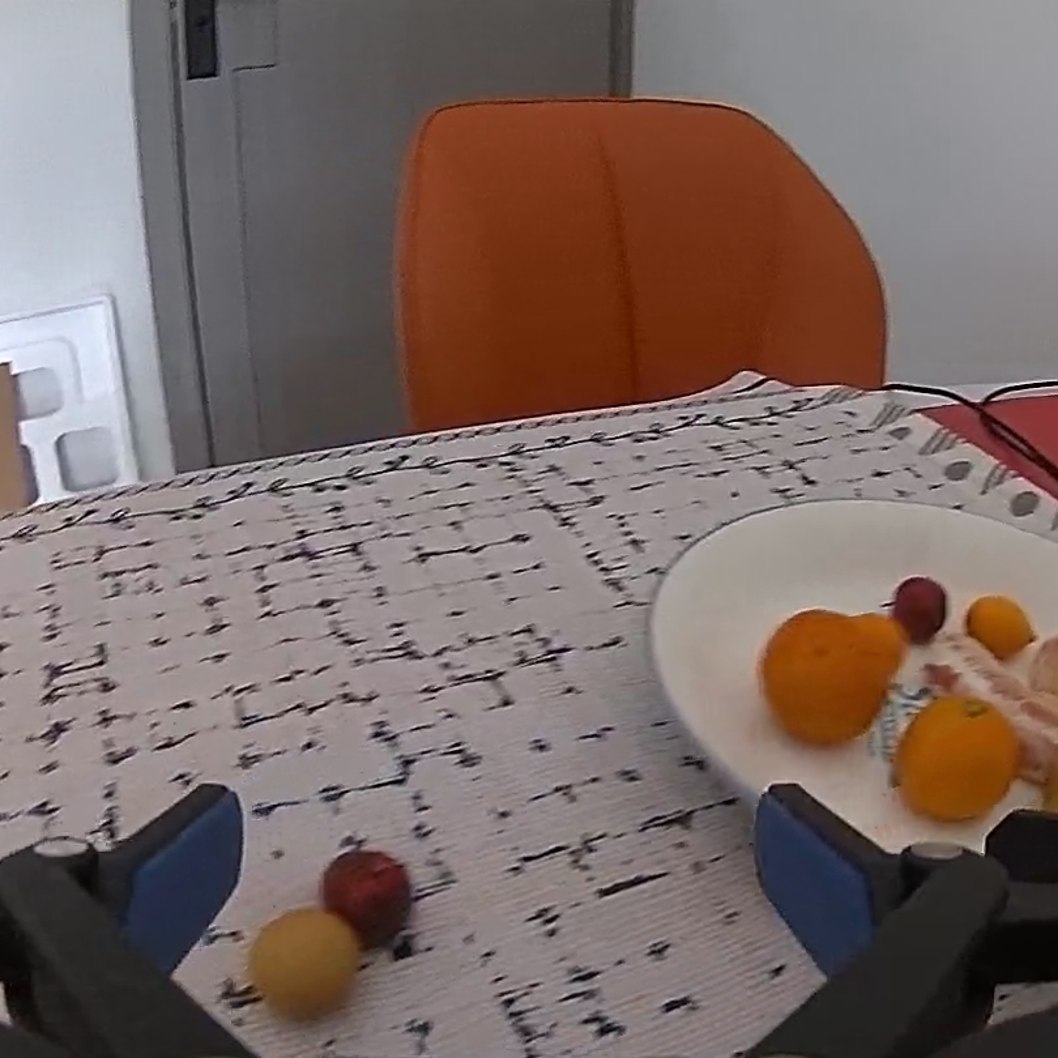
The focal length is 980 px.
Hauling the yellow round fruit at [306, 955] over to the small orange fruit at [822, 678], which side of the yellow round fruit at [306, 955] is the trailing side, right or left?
left

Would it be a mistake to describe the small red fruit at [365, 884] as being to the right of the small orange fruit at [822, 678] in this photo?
yes

